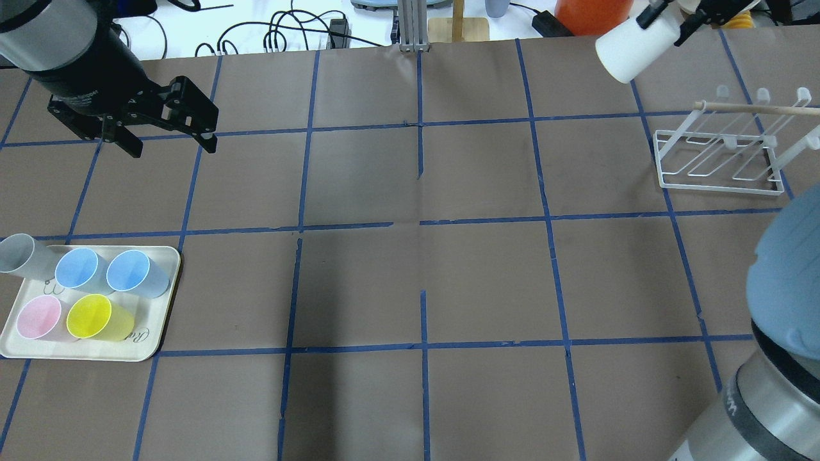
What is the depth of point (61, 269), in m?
0.806
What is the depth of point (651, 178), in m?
0.900
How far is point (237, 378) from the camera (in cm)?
77.7
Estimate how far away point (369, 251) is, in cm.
86.8
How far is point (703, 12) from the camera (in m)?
0.560
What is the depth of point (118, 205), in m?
0.942
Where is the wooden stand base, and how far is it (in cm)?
(457, 28), 113.2 cm
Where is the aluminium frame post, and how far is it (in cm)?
(412, 13), 96.8 cm
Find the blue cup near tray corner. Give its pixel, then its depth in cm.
(131, 271), 83.1 cm
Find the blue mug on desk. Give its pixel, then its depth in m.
(495, 9), 1.191 m
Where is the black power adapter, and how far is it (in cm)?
(338, 37), 117.9 cm
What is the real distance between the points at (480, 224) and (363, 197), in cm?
24.1
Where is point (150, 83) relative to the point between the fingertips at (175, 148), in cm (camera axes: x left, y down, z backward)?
-2.8, -4.4, 9.8
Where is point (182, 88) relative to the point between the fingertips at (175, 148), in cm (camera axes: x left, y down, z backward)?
-5.7, -4.0, 9.7
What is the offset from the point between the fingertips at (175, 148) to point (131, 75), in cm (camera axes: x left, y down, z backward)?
-2.6, -4.2, 12.3
